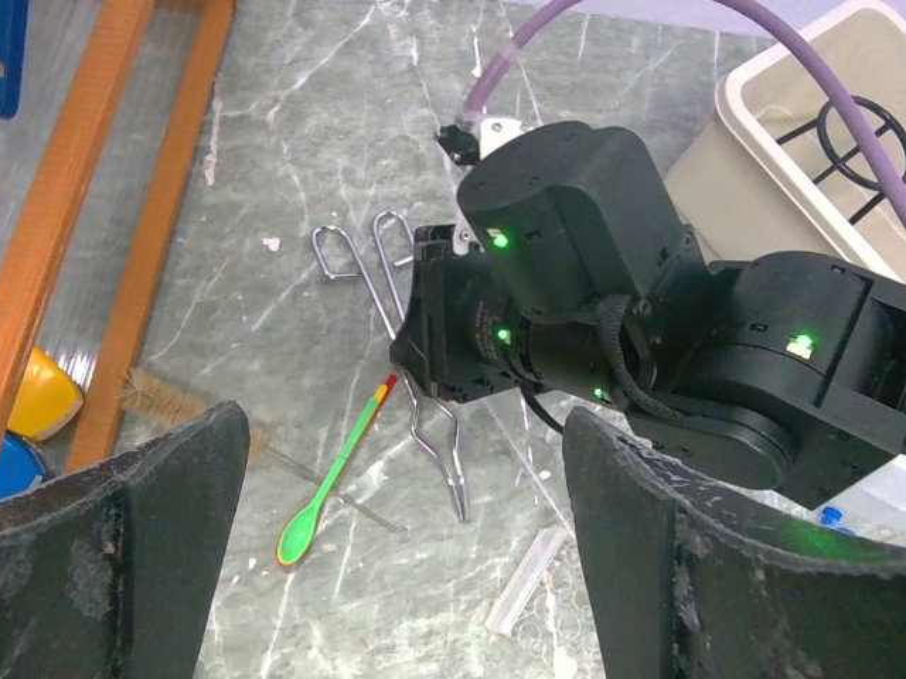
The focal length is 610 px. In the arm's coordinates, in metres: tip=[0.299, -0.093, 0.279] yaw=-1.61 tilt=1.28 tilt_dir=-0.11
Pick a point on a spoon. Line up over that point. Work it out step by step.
Spoon: pixel (295, 541)
Where the gripper would land: (323, 522)
Error right in the image: about -0.018 m
Error up in the image: about -0.013 m
Image right, in the arm's axes = (cos(yaw), sin(yaw)) = (cos(-1.61), sin(-1.61)) = (-0.039, -0.999)
Image up, in the arm's axes = (-sin(yaw), cos(yaw)) = (0.999, -0.039)
Move = error right * image right + error up * image up = -0.018 * (-0.039, -0.999) + (-0.013) * (0.999, -0.039) = (-0.012, 0.018) m
New position = tip + move = (0.299, -0.093) + (-0.012, 0.018) = (0.287, -0.075) m
Distance to move = sqrt((-0.012)^2 + 0.018^2) = 0.022 m
Lined up before the move (within 0.02 m)? 0.022 >= 0.02, so no
